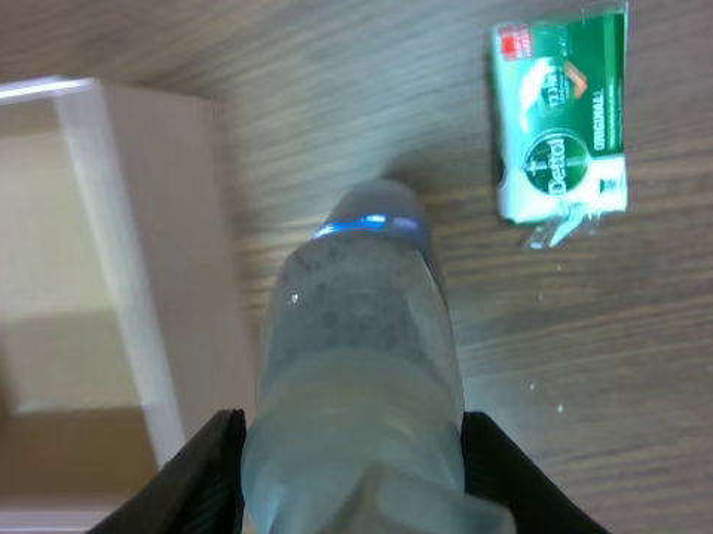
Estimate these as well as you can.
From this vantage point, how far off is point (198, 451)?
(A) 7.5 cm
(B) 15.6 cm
(A) 7.5 cm
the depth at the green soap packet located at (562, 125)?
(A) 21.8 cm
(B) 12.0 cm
(A) 21.8 cm
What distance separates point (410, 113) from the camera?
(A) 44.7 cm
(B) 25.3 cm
(B) 25.3 cm
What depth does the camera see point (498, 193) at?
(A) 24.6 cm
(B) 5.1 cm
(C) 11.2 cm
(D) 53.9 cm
(A) 24.6 cm
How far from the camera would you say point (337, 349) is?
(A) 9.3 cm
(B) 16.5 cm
(A) 9.3 cm
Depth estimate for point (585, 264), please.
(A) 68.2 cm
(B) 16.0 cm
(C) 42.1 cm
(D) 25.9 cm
(D) 25.9 cm
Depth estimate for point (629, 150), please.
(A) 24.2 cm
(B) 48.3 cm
(A) 24.2 cm
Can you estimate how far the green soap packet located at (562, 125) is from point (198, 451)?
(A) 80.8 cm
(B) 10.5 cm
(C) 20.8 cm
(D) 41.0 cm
(C) 20.8 cm
